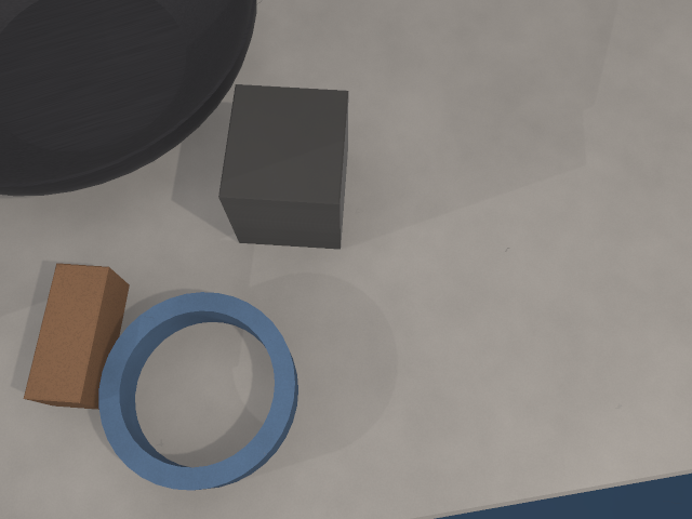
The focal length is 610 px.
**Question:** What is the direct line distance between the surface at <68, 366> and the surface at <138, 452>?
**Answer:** 54mm

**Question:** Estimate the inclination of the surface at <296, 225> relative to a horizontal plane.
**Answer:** 90 deg

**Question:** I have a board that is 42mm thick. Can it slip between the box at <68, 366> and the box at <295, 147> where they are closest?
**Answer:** yes

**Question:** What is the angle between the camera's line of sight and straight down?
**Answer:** 20 deg

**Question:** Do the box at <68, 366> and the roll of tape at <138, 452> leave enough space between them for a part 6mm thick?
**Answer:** no

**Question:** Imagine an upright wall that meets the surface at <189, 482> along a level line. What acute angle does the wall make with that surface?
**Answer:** 90 deg

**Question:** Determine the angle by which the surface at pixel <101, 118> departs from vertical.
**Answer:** 90 deg

